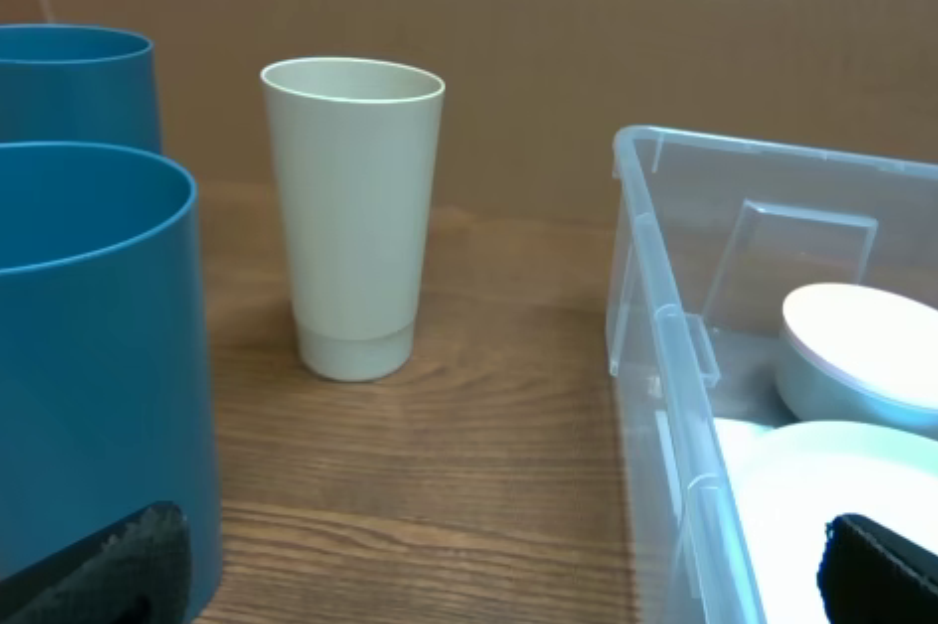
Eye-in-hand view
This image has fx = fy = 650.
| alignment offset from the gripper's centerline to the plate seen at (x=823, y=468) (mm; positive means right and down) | [+156, +140] |
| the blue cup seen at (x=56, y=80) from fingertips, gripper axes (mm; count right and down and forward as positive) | [-206, -37, +235] |
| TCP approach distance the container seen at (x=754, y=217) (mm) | 339 |
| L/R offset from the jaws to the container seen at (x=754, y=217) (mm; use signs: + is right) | +161 |
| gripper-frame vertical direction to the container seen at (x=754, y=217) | down |
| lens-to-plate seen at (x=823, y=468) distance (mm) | 319 |
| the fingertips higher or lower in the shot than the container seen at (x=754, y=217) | lower |
